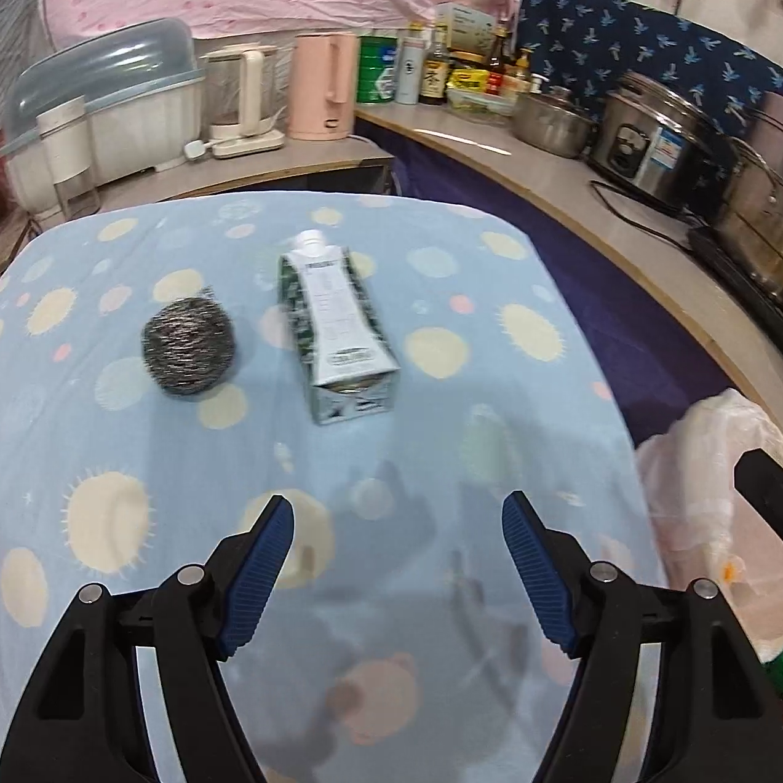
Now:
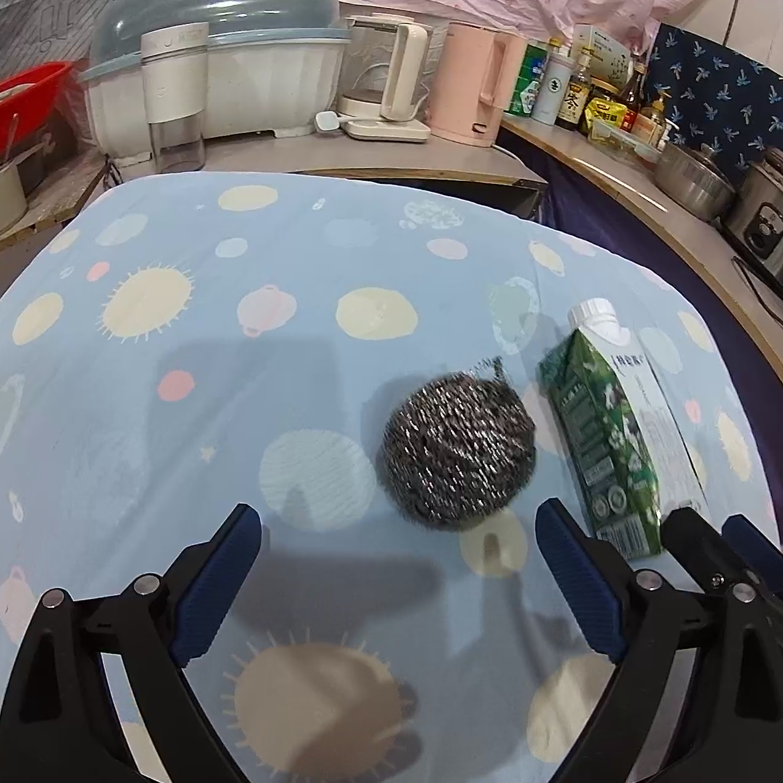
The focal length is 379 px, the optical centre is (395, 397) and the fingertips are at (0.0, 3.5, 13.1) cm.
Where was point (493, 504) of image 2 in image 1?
[203, 375]
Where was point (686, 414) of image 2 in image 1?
[449, 307]
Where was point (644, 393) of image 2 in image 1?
[327, 283]
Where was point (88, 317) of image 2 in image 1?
[19, 327]
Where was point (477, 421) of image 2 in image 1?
[179, 322]
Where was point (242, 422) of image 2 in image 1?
[92, 362]
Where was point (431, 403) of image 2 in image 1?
[159, 319]
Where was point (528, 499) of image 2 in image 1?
[246, 375]
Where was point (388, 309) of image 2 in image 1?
[184, 281]
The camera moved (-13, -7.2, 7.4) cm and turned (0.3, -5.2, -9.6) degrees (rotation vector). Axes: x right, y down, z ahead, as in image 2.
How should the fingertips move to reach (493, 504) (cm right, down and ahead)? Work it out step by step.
Same point in image 1: (203, 375)
Lens distortion: too large to triangulate
Estimated depth ≈ 13.2 cm
Right of the camera ≈ 3.6 cm
Down from the camera ≈ 3.9 cm
Offset = (right, down, depth) - fingertips = (3.6, 3.9, 13.2) - (0.0, 3.5, 13.1) = (3.6, 0.4, 0.1) cm
Would closing now pinch that exact spot? maybe
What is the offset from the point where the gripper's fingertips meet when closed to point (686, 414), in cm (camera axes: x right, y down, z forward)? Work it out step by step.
Same point in image 1: (449, 307)
Lens distortion: too large to triangulate
Estimated depth ≈ 21.7 cm
Right of the camera ≈ 21.2 cm
Down from the camera ≈ 1.2 cm
Offset = (right, down, depth) - fingertips = (21.2, 1.2, 21.7) - (0.0, 3.5, 13.1) = (21.2, -2.3, 8.6) cm
Would closing now pinch that exact spot? no
